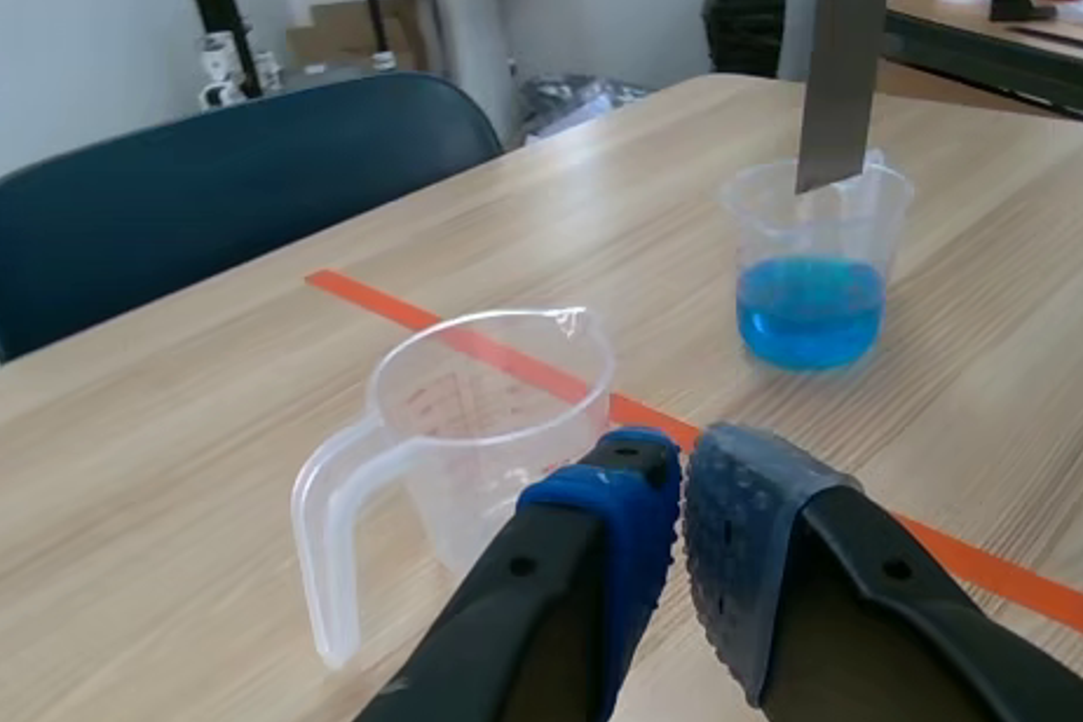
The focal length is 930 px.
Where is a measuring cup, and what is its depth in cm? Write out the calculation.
Pixel: (816, 251)
Endpoints: (739, 270), (893, 255)
Size in the image = √((893 − 739)² + (270 − 255)²) = 155 px
Actual size ≈ 7.5 cm
Distance = focal length × actual size ÷ size in the image = 930 × 7.5 ÷ 155 = 45.0 cm
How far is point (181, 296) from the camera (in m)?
0.629
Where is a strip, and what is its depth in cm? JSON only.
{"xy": [1067, 605], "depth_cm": 33.8}
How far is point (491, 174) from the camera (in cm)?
77.5
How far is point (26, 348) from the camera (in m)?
0.625
